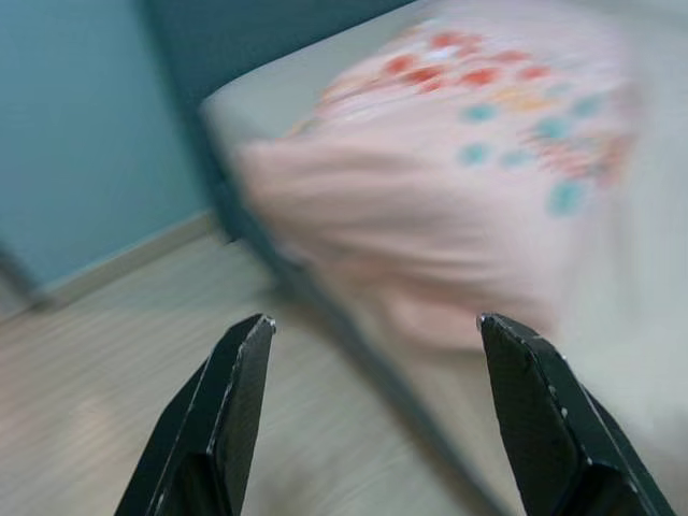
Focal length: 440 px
The z-distance from the camera to the surface at 28,427 is 810 mm.
Relative to the camera, the surface at 660,398 sits at a depth of 379 mm.
Along the camera's viewing axis, the surface at 95,266 is 953 mm out.
Of the two, the surface at 460,262 and the surface at 306,373, the one nearest the camera is the surface at 460,262.
The distance between the lens and the surface at 581,246 is 411 mm.
The surface at 498,188 lies at roughly 384 mm from the camera.
